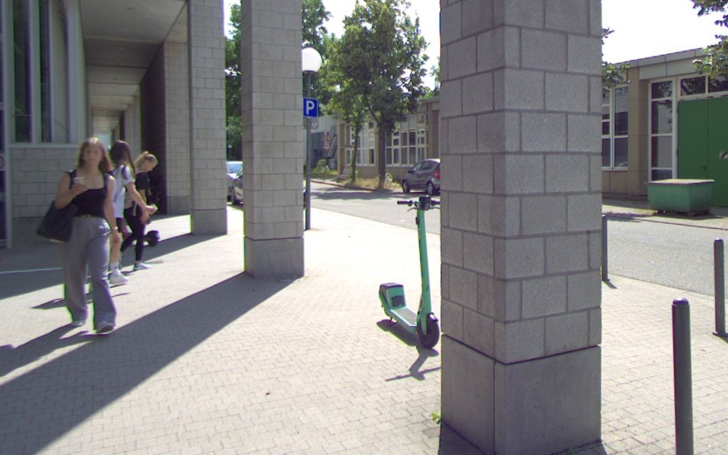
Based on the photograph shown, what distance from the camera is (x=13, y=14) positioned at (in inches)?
473

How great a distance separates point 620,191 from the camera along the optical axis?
22.0 m

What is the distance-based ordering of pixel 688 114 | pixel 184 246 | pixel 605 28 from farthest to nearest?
1. pixel 688 114
2. pixel 184 246
3. pixel 605 28

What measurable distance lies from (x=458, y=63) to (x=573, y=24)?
635mm

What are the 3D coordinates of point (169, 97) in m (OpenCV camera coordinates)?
(-5.41, -3.56, 17.80)

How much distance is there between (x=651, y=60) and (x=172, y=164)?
51.6 feet

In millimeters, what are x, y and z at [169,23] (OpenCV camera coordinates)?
(-4770, -4890, 15582)

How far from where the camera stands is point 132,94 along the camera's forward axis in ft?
107

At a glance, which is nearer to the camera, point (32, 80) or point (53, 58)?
point (32, 80)

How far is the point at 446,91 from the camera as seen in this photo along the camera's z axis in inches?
130

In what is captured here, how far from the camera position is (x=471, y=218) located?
3.22 metres

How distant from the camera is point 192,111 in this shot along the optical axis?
12723 mm

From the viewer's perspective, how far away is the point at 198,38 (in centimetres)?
1261

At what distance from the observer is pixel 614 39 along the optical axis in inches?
115

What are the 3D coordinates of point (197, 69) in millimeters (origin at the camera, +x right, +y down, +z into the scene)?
(-3320, -3080, 12666)

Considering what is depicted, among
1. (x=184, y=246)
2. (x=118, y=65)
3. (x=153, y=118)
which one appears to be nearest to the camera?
(x=184, y=246)

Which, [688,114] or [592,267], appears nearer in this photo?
[592,267]

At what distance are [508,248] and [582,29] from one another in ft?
27.7

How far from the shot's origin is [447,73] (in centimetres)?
335

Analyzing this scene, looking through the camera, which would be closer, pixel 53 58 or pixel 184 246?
pixel 184 246

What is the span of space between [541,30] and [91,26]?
51.0 feet

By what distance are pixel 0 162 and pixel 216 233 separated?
12.9 feet

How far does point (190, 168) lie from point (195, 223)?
1.13 metres
